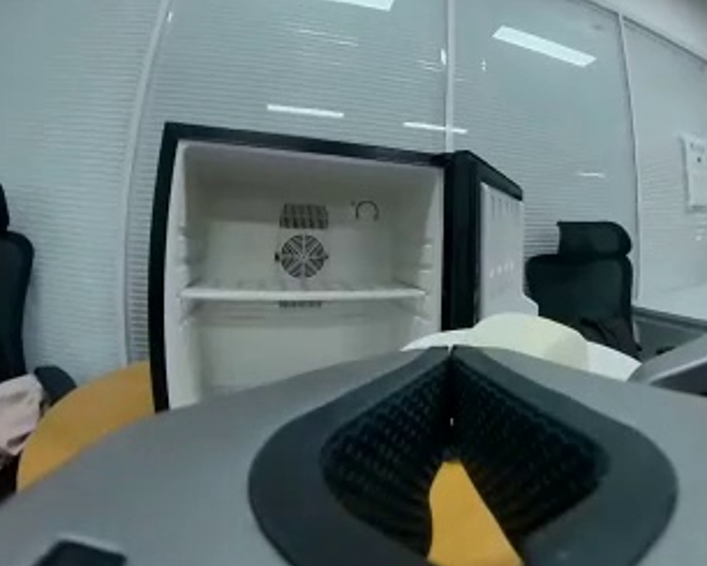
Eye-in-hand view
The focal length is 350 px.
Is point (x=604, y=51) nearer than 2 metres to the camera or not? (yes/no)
Yes
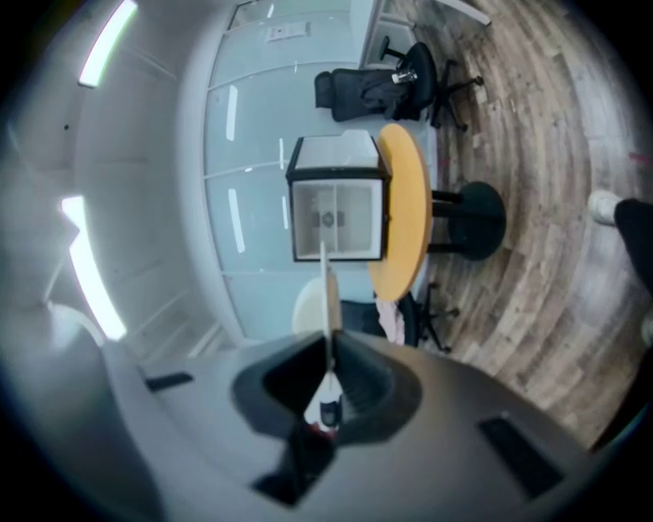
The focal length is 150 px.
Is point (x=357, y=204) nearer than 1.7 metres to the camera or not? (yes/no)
Yes
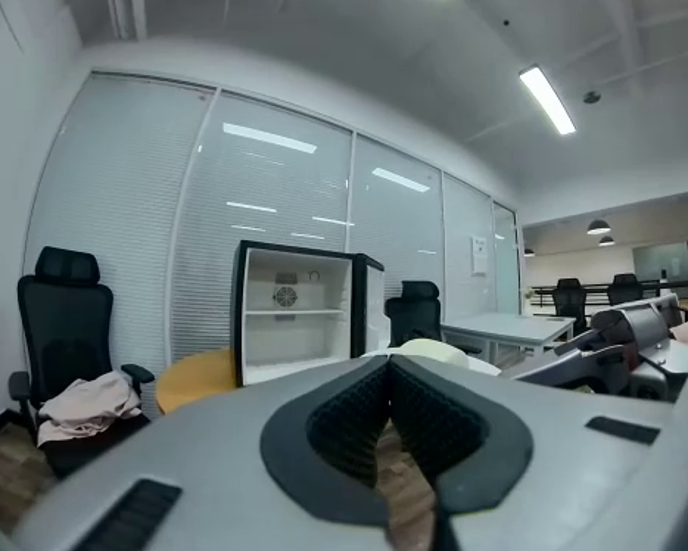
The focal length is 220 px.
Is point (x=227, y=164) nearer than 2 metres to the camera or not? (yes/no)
Yes
